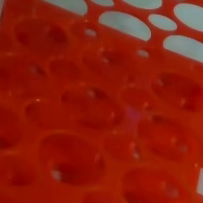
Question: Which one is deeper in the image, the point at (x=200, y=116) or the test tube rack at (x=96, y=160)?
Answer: the point at (x=200, y=116)

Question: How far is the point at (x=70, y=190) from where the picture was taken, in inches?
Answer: 9.6 in

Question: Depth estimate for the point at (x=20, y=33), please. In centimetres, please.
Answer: 32.8 cm

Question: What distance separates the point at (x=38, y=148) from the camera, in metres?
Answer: 0.254 m

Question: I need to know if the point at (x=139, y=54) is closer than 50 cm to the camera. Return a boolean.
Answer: true

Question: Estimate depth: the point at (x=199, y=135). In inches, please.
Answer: 11.9 in

